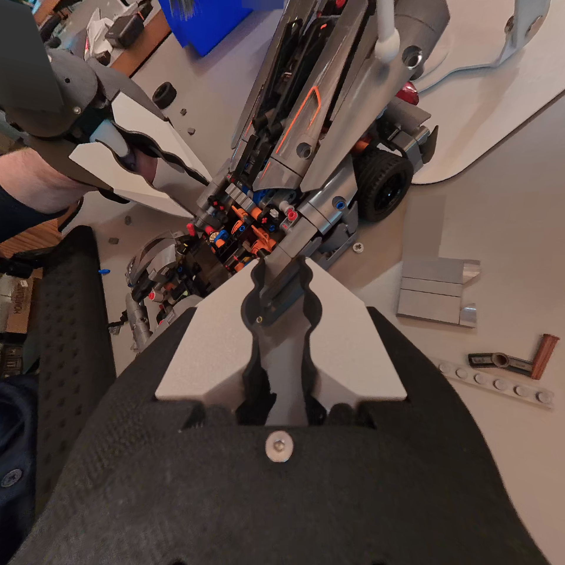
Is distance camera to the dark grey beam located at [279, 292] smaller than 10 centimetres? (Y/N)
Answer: N
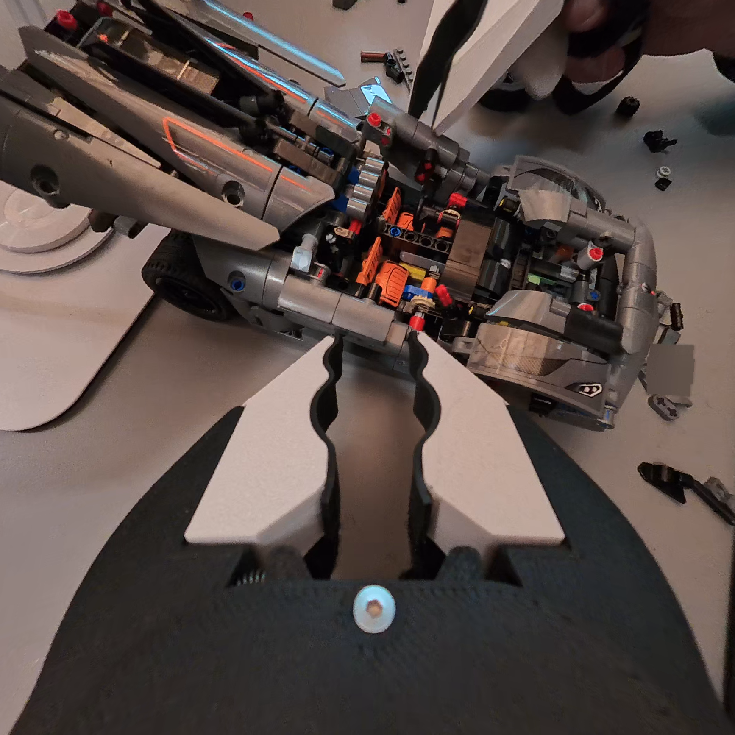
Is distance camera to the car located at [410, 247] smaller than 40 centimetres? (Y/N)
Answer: Y
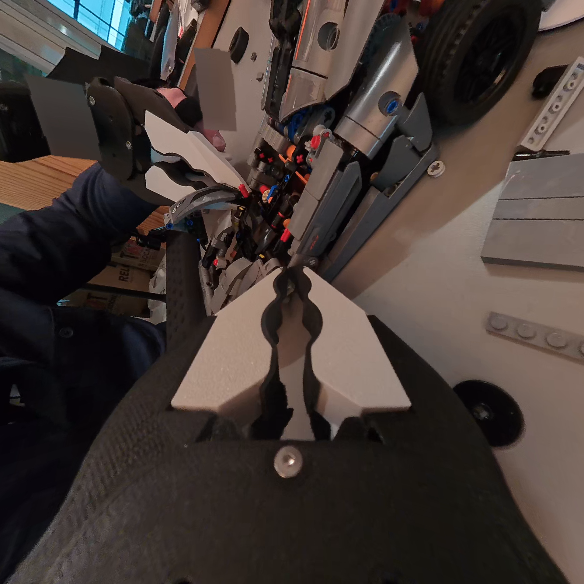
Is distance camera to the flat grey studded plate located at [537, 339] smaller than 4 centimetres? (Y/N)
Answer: N
